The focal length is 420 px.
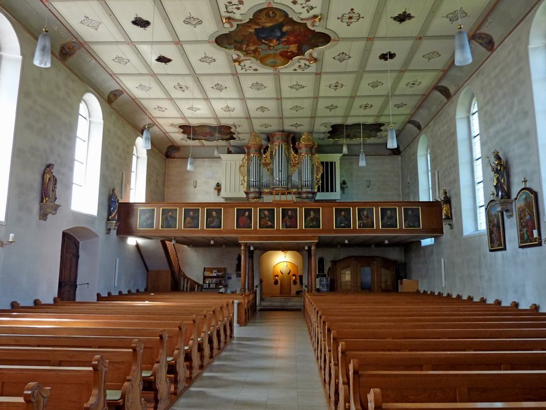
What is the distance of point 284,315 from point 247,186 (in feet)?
19.1

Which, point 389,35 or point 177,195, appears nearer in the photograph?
point 389,35

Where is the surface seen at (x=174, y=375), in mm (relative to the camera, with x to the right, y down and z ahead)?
(-1405, 2432, 6000)

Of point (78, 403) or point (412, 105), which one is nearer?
point (78, 403)

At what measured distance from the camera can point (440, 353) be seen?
3907 millimetres

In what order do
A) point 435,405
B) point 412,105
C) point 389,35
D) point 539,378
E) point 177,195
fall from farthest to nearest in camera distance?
point 177,195 > point 412,105 > point 389,35 > point 539,378 > point 435,405

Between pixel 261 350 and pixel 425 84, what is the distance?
10.4 metres

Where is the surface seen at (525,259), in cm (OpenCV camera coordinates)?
(579, 124, 969)

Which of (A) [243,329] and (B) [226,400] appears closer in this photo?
(B) [226,400]

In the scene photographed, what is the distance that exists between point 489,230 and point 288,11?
7701mm

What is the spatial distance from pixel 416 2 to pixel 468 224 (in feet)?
22.4

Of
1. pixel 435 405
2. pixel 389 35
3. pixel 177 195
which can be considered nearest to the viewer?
pixel 435 405

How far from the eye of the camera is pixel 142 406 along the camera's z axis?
15.1ft

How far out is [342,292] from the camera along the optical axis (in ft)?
56.3

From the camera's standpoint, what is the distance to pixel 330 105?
53.6ft

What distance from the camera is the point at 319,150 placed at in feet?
69.3

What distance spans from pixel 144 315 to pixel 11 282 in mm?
3998

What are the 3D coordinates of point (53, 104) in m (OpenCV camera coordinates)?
(-6.02, -2.75, 11.49)

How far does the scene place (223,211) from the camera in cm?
1580

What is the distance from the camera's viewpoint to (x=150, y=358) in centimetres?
541

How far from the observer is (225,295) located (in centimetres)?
1537

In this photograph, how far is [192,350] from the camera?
7.00 meters

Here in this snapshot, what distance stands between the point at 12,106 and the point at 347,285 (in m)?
16.1
